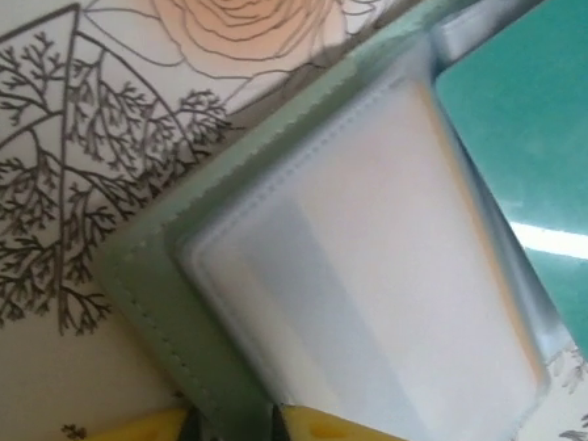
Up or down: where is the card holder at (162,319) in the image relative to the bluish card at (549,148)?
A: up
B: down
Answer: B
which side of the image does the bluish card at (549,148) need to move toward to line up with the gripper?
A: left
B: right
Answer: A
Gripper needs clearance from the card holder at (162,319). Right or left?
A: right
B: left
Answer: A
